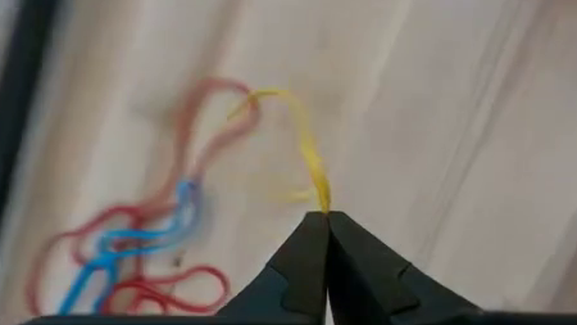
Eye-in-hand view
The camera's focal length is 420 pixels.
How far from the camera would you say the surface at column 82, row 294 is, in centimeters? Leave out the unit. 27
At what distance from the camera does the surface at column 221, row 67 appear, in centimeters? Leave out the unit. 24
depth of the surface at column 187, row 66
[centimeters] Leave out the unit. 24
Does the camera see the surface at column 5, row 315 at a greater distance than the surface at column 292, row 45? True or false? True
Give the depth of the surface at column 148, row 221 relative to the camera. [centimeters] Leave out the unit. 26
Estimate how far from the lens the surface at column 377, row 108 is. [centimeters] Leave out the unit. 24
